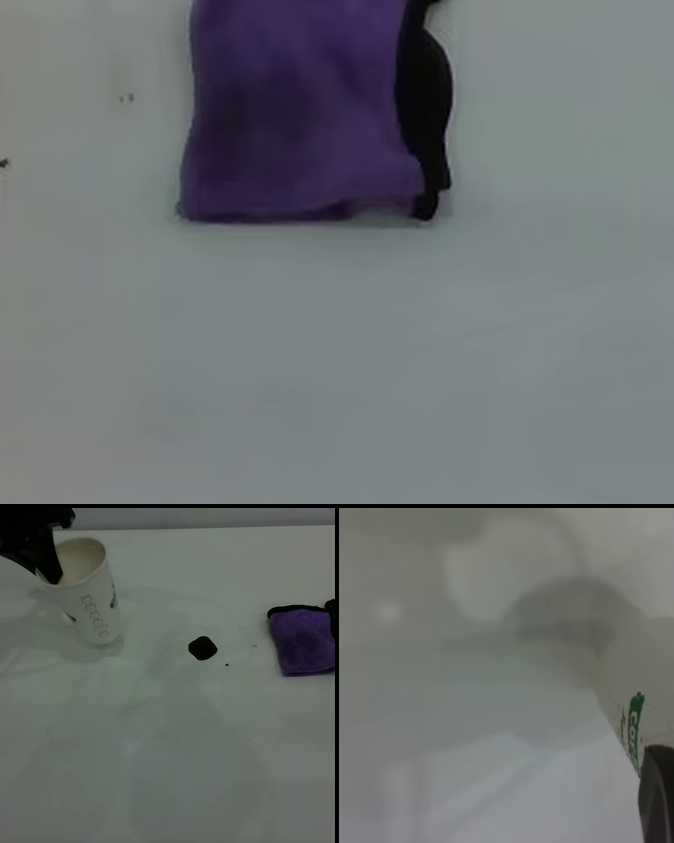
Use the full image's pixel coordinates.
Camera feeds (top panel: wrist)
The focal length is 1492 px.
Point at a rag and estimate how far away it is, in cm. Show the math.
Pixel: (301, 97)
Endpoints: (192, 79), (451, 79)
Size in pixels = 451 − 192 = 259 px
True size ≈ 10.3 cm
Depth = focal length × true size / size in pixels = 1492 × 10.3 / 259 = 59.3 cm
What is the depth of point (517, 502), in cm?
50.5
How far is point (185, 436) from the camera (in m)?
0.521
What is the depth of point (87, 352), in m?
0.539
